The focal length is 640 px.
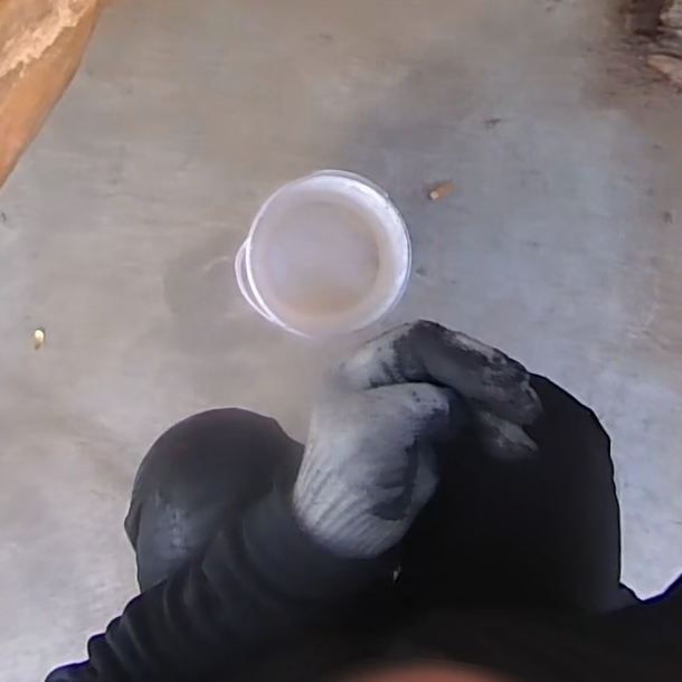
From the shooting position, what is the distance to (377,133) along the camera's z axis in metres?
0.747

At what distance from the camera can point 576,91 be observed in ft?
2.565

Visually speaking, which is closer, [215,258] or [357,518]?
[357,518]

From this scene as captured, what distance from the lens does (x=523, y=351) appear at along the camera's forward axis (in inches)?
31.23

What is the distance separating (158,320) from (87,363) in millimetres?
100

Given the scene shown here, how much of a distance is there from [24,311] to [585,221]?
68.8 cm

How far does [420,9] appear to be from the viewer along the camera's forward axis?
73.8 centimetres

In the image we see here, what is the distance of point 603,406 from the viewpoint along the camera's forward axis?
81.8 cm

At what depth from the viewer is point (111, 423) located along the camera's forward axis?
78.4cm

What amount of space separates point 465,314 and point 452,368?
0.455m

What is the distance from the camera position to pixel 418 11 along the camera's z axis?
2.426 ft

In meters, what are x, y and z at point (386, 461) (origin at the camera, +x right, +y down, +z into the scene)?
(0.022, 0.059, 0.313)

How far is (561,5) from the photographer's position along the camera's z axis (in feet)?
2.497

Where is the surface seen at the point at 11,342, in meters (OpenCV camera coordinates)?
(-0.389, 0.002, 0.754)

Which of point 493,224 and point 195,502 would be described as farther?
point 493,224

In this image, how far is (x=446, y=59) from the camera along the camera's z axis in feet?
2.481

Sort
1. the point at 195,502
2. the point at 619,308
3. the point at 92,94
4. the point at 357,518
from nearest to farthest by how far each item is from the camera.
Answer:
1. the point at 357,518
2. the point at 195,502
3. the point at 92,94
4. the point at 619,308

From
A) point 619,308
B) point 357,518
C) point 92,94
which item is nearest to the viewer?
point 357,518

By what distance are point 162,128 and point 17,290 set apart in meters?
0.255

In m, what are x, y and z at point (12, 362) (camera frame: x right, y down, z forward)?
(-0.390, 0.026, 0.758)

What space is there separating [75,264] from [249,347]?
0.226m

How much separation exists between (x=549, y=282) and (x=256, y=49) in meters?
0.449
